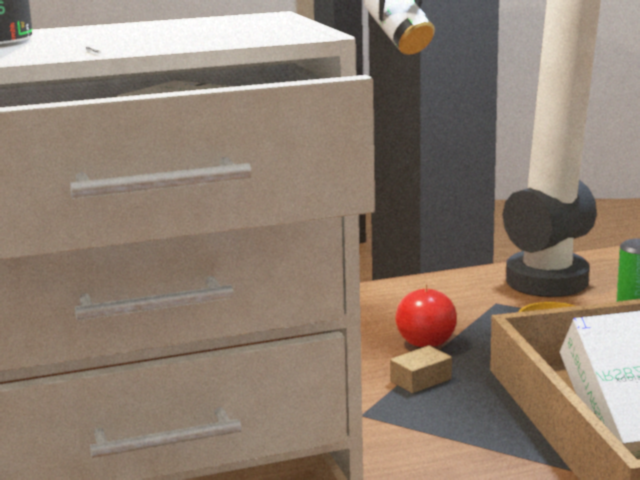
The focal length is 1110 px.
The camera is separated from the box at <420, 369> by 1.35 m.
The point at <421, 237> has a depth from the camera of 2.64 m.
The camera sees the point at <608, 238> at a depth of 3.99 m.
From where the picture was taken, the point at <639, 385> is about 1.16 m away.
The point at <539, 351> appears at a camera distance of 1.40 m.
